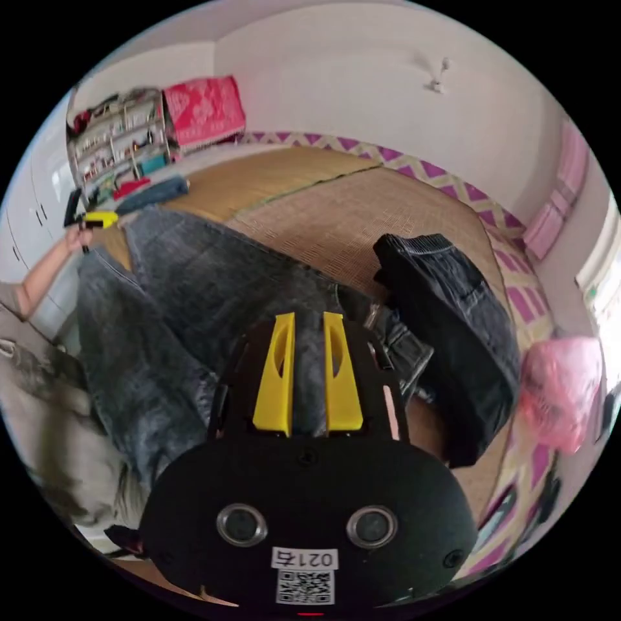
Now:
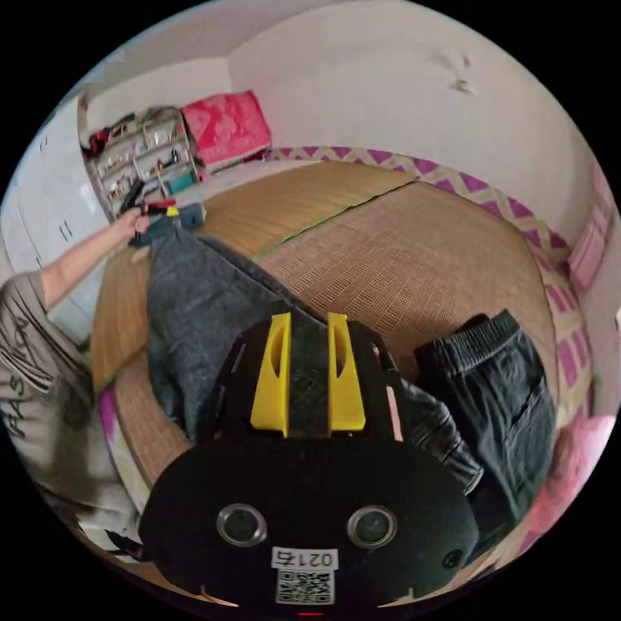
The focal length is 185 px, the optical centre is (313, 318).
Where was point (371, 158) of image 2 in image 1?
[340, 145]
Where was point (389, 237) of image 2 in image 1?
[351, 202]
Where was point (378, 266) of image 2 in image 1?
[342, 219]
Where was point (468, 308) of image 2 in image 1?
hidden
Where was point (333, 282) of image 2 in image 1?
[307, 226]
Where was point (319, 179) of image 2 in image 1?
[291, 160]
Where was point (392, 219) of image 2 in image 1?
[355, 191]
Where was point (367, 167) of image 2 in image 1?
[335, 152]
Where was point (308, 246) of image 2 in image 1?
[285, 204]
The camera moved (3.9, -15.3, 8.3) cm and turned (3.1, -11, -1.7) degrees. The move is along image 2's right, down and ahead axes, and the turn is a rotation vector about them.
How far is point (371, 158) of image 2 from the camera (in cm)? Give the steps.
Same point in image 1: (340, 145)
Lens distortion: too large to triangulate
Depth ≈ 118.6 cm
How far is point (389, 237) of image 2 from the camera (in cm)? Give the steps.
Same point in image 1: (351, 202)
Lens distortion: too large to triangulate
Depth ≈ 53.1 cm
